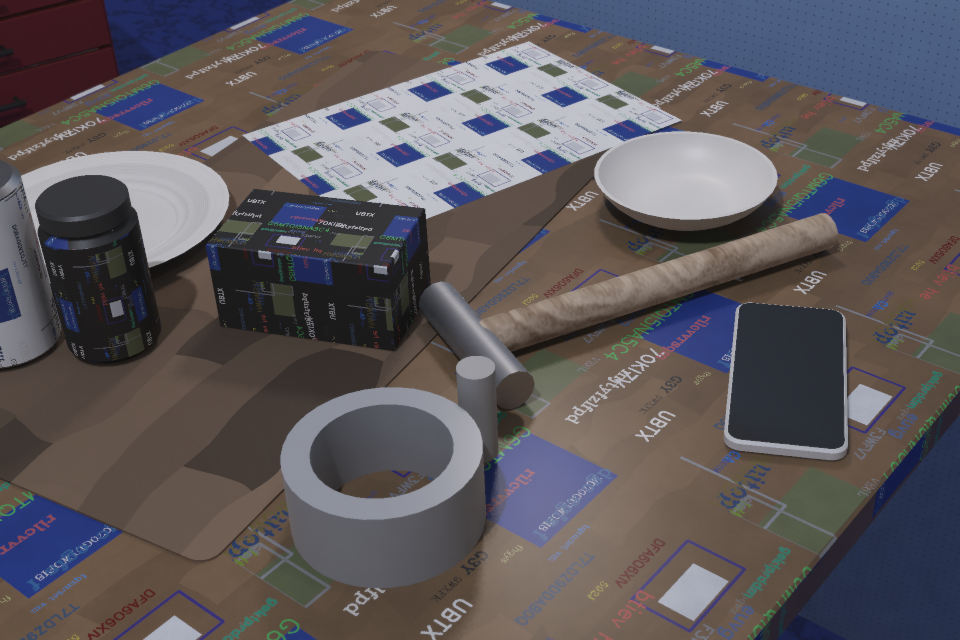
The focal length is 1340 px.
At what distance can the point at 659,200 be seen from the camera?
99.3cm

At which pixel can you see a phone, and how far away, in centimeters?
(788, 382), 80.2 centimeters

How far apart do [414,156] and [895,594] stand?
85.3 centimetres

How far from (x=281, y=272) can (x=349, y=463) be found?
0.15 meters

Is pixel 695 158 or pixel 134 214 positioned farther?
pixel 695 158

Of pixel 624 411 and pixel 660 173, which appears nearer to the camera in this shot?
pixel 624 411

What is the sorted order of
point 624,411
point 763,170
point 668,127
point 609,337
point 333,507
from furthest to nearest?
point 668,127
point 763,170
point 609,337
point 624,411
point 333,507

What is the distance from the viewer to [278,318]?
86.6 cm

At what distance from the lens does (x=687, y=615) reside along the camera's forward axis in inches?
26.21

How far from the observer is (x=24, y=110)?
8.057ft

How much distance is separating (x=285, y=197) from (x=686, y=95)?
0.41 meters

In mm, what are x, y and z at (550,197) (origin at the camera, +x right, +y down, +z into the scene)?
(53, -92, 1008)

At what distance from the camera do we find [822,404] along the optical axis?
0.78m

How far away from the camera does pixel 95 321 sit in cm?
83.0

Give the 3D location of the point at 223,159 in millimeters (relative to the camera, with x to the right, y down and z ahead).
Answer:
(-206, -129, 1078)

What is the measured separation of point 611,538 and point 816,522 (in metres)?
0.11

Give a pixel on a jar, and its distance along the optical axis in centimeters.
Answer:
(98,268), 81.0 centimeters

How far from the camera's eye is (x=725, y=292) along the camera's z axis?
0.90 metres

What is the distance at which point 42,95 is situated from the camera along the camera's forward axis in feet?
8.08
